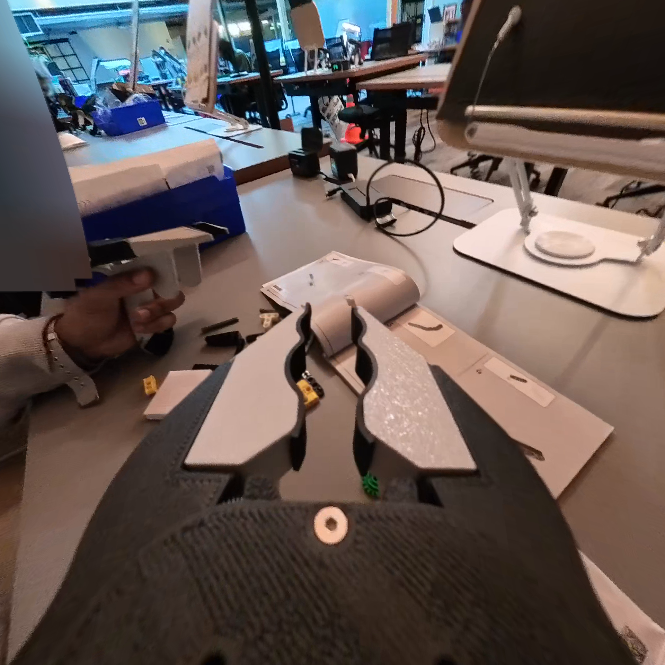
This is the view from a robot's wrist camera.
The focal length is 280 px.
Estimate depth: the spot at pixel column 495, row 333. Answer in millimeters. 281 millimeters
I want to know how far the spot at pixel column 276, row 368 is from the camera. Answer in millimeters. 91 millimeters
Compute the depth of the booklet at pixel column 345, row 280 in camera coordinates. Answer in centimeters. 33.0 centimeters
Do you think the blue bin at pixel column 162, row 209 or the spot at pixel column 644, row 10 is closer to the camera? The spot at pixel column 644, row 10
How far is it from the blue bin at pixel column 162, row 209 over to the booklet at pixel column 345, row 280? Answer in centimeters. 30.5 centimeters
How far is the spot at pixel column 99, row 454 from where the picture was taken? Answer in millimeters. 239 millimeters
